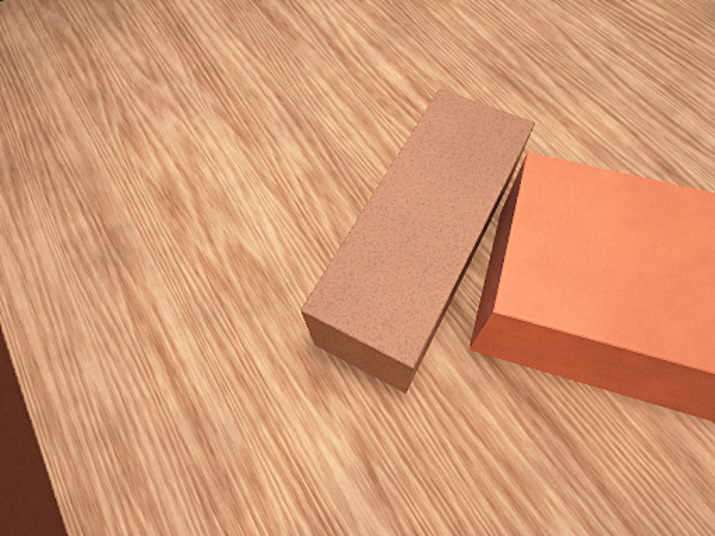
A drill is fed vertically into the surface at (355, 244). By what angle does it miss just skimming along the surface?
90 degrees
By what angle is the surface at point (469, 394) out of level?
0 degrees
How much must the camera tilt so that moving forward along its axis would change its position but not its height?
65 degrees
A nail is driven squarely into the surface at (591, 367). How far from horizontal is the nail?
0 degrees
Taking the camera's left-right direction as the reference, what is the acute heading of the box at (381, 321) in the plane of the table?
61 degrees
